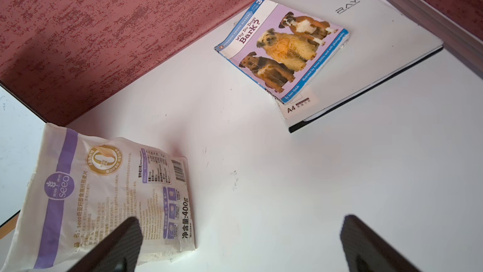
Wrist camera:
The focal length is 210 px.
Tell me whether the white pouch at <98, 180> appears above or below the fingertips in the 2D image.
above
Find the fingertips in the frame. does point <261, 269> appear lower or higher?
lower
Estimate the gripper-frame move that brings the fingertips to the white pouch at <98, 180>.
18.0 centimeters left, then 10.9 centimeters down, then 13.8 centimeters forward
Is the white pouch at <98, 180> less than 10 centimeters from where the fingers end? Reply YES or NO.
NO
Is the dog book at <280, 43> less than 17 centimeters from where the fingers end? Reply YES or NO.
NO
